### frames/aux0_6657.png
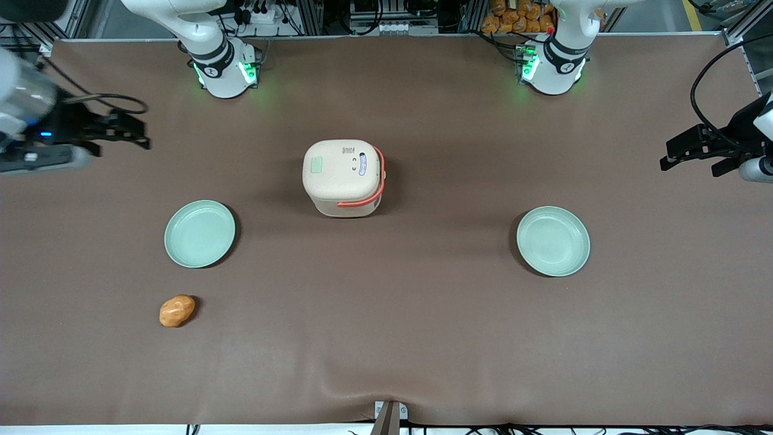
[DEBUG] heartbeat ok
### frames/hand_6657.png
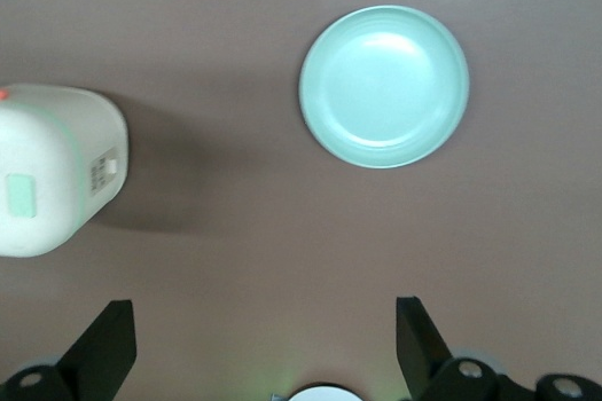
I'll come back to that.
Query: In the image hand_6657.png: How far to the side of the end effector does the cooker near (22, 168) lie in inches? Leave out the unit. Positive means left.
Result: 10.1
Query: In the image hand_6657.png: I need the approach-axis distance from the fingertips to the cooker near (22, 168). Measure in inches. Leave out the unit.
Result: 10.6
